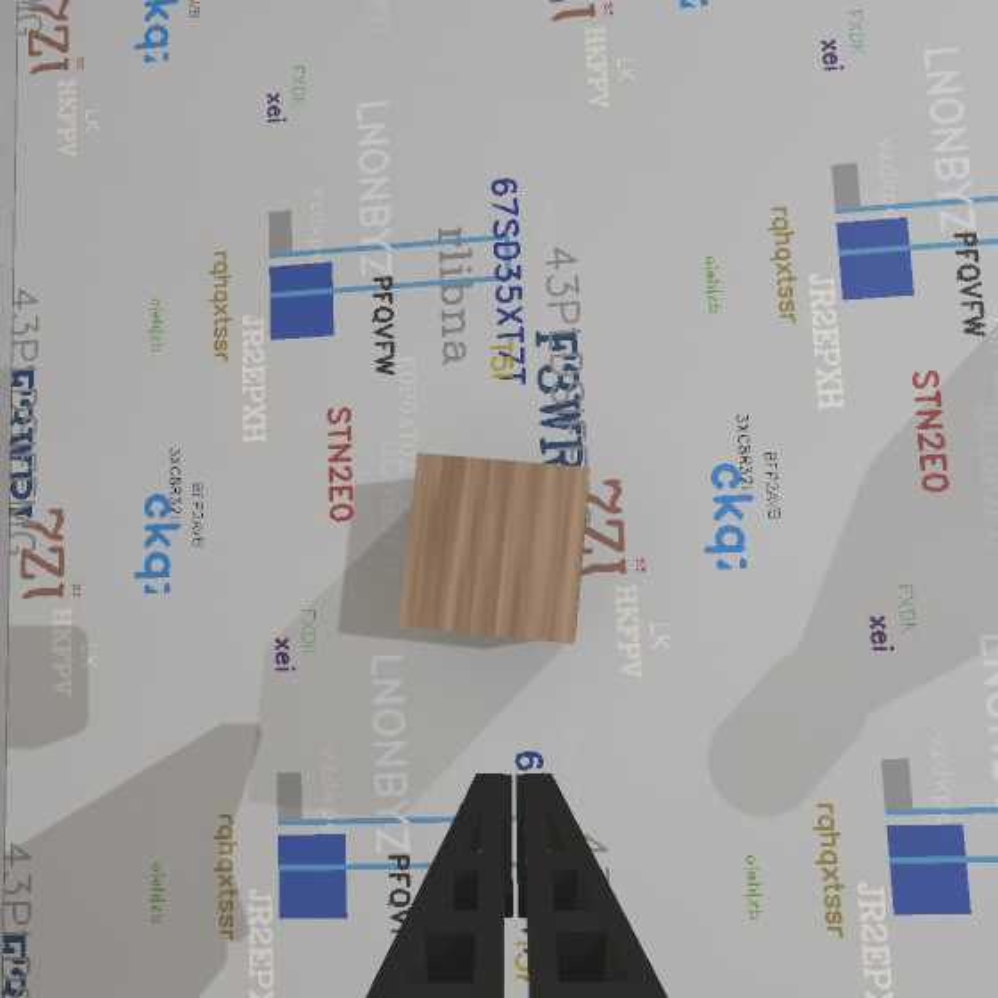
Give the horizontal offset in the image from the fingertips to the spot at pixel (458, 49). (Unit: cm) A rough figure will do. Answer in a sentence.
The side-to-side move that centers the gripper on the spot at pixel (458, 49) is 2 cm to the left.
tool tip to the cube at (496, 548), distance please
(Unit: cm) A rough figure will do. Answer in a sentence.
The distance from the fingertips to the cube at (496, 548) is 12 cm.
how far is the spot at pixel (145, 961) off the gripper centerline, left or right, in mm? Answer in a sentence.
Seen from the wrist camera, the spot at pixel (145, 961) is offset from the fingertips by 127 mm to the left.
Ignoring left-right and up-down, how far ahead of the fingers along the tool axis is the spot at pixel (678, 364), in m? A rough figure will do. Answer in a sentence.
For the fingertips to be even with the spot at pixel (678, 364), the arm must advance 0.19 m.
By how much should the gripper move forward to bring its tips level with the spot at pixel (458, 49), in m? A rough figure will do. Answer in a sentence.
Looking down the gripper's axis, the fingertips are behind the spot at pixel (458, 49) by 0.26 m.
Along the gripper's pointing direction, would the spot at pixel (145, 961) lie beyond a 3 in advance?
yes
